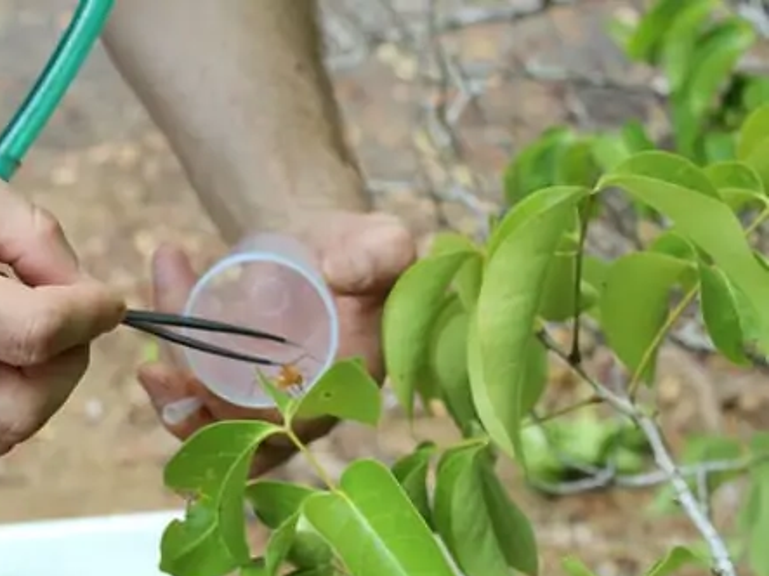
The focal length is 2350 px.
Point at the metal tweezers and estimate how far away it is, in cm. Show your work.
Location: (202, 325)
Edges: (124, 316), (295, 346)
Apparent size = √((295 - 124)² + (346 - 316)²) = 174 px
True size ≈ 5.7 cm
Distance = focal length × true size / apparent size = 2350 × 5.7 / 174 = 77.0 cm
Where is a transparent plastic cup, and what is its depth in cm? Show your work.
Location: (264, 306)
Edges: (235, 403), (290, 238)
Apparent size = √((290 - 235)² + (403 - 238)²) = 174 px
True size ≈ 6.5 cm
Distance = focal length × true size / apparent size = 2350 × 6.5 / 174 = 87.8 cm
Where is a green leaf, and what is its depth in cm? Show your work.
Location: (516, 299)
Edges: (488, 431), (544, 191)
Apparent size = √((544 - 488)² + (431 - 191)²) = 246 px
True size ≈ 6.8 cm
Distance = focal length × true size / apparent size = 2350 × 6.8 / 246 = 65.0 cm
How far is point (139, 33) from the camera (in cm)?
98.1
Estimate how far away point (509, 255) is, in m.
0.648
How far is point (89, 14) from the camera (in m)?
0.810
